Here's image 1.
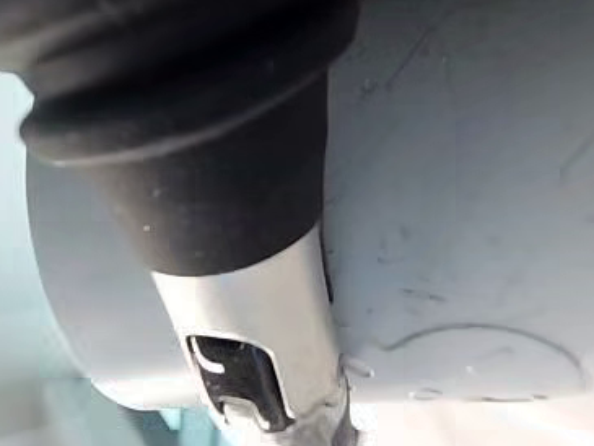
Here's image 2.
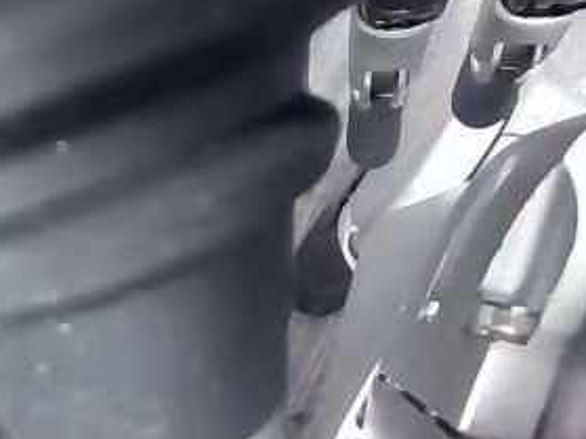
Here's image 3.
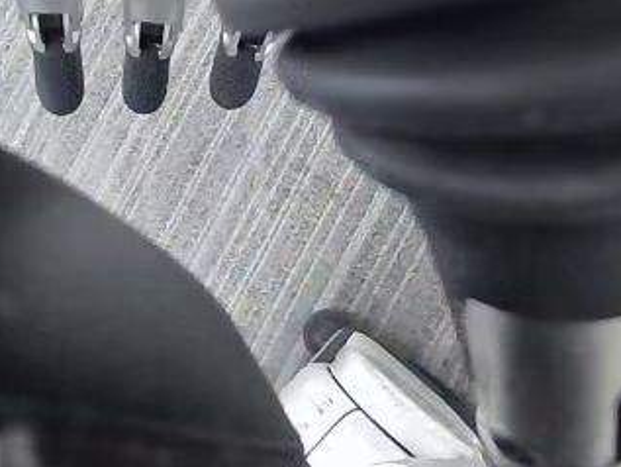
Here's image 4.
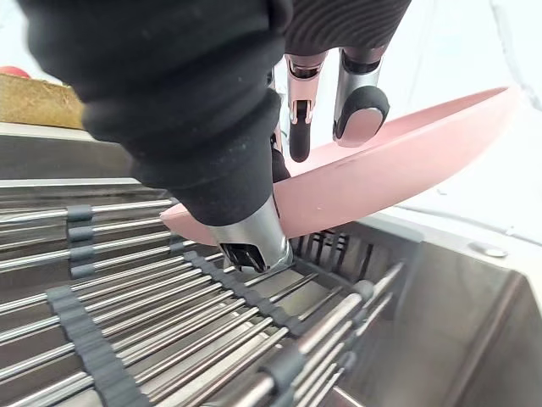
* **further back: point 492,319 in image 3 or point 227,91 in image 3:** Point 227,91 in image 3
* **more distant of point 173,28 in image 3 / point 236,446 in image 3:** Point 173,28 in image 3
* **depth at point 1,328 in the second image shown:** 2.2 in
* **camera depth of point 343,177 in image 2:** 25.1 in
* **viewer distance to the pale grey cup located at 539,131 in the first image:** 3.3 in
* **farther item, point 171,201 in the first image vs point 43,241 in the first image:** Point 43,241 in the first image
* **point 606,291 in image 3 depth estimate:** 3.2 in
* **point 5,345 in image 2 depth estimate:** 2.3 in
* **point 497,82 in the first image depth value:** 3.3 in
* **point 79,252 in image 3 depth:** 3.3 in
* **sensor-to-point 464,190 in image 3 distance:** 2.8 in
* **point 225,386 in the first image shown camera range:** 3.2 in
